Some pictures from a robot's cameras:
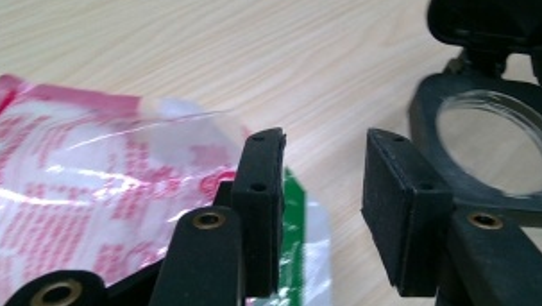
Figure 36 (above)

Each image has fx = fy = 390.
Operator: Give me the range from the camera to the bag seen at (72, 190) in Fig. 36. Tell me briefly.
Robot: Approximately 0.196 metres.
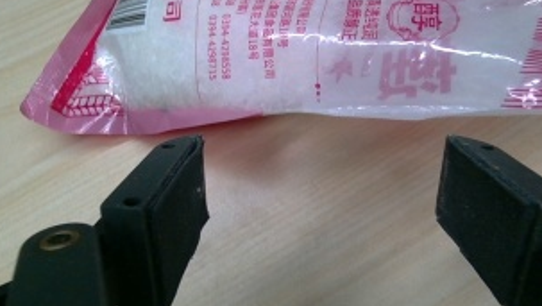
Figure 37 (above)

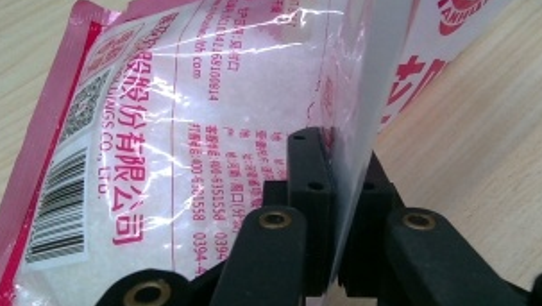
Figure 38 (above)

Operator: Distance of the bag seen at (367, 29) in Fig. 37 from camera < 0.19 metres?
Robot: yes
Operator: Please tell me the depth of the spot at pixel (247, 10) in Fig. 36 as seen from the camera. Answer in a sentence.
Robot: The depth is 0.339 metres.
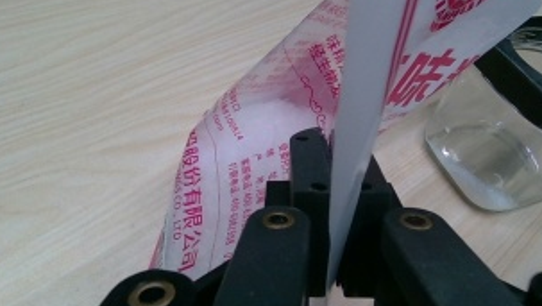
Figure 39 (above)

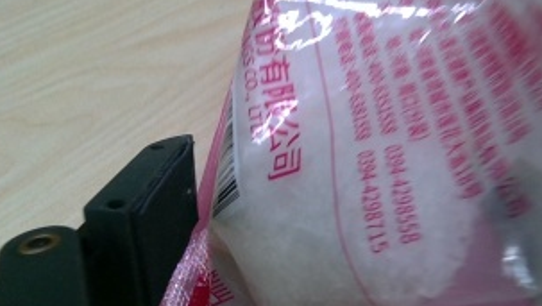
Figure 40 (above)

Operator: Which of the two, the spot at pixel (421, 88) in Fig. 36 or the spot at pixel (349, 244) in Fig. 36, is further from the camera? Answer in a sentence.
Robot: The spot at pixel (349, 244) in Fig. 36, it's more distant.
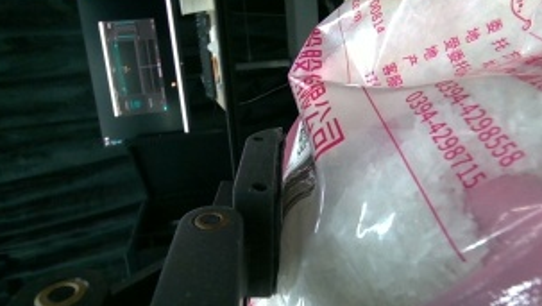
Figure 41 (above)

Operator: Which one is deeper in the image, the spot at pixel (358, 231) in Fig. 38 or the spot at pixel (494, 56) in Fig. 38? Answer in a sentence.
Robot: The spot at pixel (494, 56) in Fig. 38 is further away.
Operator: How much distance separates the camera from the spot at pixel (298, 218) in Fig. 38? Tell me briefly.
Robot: Roughly 0.073 metres.
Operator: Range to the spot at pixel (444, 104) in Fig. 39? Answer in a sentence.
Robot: Its depth is about 0.224 metres.
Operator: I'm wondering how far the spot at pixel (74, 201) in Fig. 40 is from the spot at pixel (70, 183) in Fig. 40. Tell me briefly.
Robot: ~0.007 metres
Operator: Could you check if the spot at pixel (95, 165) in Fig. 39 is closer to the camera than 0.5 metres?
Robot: yes
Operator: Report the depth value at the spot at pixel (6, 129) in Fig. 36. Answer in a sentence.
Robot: I'd say 0.225 metres.
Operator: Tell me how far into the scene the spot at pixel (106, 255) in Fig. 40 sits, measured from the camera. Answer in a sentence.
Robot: The depth is 0.063 metres.
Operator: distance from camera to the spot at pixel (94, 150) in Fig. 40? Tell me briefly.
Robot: 0.144 metres or so.
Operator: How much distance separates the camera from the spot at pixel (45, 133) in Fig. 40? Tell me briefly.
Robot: Close to 0.149 metres.
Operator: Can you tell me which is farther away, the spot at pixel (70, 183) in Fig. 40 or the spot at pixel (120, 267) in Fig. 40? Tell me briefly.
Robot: The spot at pixel (70, 183) in Fig. 40.
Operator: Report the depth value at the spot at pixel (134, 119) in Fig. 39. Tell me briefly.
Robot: 0.239 metres, roughly.
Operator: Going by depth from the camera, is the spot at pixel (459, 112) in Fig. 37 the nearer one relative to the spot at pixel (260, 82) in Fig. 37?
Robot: yes
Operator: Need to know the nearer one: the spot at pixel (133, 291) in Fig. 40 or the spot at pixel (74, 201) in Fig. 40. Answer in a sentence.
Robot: The nearer one is the spot at pixel (133, 291) in Fig. 40.
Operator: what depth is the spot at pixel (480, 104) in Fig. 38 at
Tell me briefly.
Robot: Somewhere near 0.135 metres.
